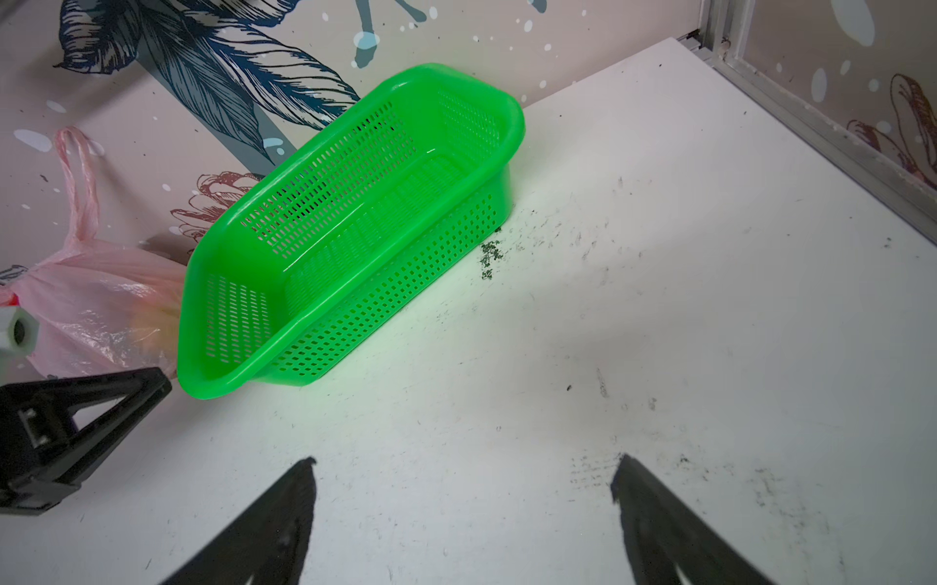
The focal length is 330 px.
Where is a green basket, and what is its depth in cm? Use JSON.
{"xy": [392, 193], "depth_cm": 47.7}
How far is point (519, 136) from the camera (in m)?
0.29
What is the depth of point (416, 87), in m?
0.41
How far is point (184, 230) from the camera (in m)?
0.56
